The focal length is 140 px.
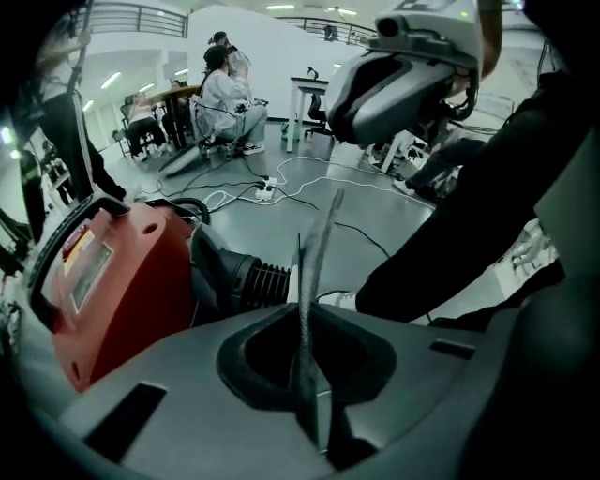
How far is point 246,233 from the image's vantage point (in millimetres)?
655

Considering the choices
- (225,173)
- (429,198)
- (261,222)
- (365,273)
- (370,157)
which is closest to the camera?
(365,273)

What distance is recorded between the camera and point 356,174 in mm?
1295

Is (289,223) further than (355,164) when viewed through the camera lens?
No

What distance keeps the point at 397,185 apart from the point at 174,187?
204.0 centimetres

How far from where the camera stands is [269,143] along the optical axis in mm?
1667

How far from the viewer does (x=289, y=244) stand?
0.650 meters

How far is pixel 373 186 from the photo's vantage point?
1.186 metres

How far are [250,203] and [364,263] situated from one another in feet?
2.295

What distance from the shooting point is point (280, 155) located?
1396 millimetres

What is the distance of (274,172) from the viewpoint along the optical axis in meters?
1.113

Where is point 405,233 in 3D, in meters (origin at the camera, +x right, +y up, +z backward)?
(0.687, 0.014, -0.811)

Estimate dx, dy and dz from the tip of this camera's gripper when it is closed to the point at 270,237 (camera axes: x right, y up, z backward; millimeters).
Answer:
(-154, 46, -551)

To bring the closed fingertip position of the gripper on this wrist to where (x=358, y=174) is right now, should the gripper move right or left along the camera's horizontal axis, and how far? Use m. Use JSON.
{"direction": "right", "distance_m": 0.571}

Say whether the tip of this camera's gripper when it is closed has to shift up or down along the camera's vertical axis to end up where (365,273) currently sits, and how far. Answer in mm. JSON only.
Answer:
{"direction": "down", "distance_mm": 113}

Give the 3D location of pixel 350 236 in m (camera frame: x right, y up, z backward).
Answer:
(0.259, -0.003, -0.727)

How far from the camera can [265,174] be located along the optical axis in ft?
3.489

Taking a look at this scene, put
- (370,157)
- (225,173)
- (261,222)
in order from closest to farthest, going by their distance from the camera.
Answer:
(261,222) → (225,173) → (370,157)

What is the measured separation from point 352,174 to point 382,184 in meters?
0.324

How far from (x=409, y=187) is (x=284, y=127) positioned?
5.996 ft

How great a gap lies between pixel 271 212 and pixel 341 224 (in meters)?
0.401

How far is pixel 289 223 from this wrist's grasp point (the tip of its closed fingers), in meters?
0.639

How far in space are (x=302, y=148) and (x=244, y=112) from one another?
846 mm

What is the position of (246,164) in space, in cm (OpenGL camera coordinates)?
(-50.3, 65.4, -116.5)

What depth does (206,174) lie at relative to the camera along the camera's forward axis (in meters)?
0.998

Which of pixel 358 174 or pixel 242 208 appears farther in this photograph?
pixel 358 174
